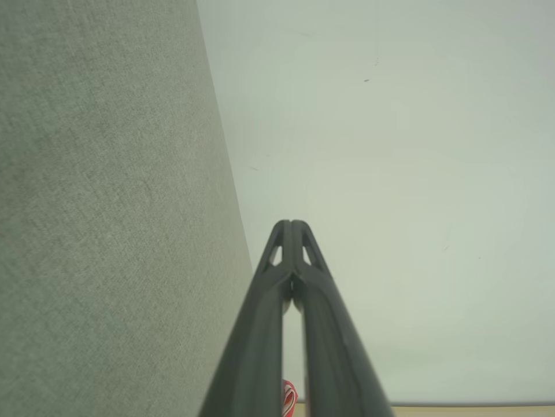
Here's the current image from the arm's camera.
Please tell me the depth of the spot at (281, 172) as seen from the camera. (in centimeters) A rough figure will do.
64

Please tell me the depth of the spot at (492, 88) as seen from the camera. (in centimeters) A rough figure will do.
46

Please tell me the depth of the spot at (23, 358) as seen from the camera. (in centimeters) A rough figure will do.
12

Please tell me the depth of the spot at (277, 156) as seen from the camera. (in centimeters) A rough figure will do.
62

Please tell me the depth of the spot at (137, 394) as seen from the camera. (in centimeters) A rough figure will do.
20

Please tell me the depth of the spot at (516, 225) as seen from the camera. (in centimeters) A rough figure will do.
56

